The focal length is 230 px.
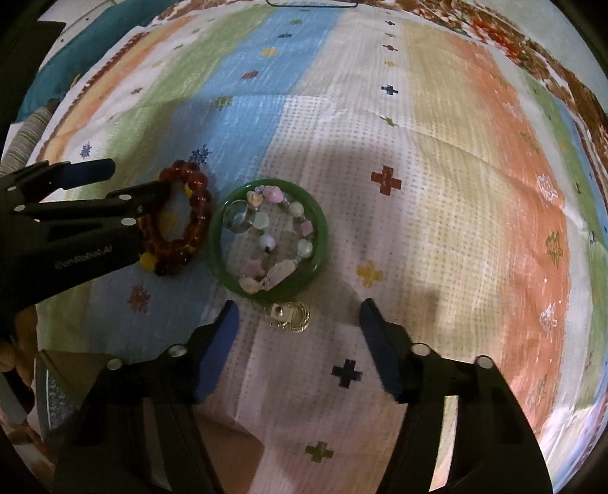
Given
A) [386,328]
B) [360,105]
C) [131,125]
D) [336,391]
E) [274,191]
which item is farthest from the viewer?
[131,125]

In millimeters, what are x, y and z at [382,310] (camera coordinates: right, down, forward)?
(43, 34, 120)

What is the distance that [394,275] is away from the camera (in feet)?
0.410

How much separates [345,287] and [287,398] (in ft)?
0.233

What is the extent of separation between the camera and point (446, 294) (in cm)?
12.0

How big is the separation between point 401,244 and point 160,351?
0.547 ft

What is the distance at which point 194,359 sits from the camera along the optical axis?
6.8 centimetres

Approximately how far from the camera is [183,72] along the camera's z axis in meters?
0.206

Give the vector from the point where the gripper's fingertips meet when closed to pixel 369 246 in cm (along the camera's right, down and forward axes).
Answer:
(3.7, -3.7, 0.1)

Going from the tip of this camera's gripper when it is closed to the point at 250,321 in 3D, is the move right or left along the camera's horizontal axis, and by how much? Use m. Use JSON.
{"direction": "left", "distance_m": 0.031}

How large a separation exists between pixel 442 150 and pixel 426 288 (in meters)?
0.108

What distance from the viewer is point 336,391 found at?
0.108m

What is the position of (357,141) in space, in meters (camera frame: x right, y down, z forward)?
(0.038, -0.075, 0.149)

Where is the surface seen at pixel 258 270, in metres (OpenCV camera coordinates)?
(-0.025, 0.012, 0.129)

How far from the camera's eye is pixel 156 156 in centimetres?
16.5

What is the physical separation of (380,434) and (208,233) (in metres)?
0.161

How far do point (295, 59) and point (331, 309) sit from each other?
9.87 inches

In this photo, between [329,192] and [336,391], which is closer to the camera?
[336,391]

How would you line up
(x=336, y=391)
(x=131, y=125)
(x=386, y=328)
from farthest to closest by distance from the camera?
(x=131, y=125), (x=336, y=391), (x=386, y=328)

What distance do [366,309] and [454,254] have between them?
0.072 metres

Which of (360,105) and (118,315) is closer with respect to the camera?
(118,315)

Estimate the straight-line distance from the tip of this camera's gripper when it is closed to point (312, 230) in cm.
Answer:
4.7

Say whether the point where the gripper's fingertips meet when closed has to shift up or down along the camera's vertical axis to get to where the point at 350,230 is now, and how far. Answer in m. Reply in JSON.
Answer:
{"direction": "up", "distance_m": 0.047}

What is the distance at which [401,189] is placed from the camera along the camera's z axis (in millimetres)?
138

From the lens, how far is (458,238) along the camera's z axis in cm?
12.8

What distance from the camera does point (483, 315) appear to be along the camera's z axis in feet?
0.375

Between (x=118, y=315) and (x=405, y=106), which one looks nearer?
(x=118, y=315)
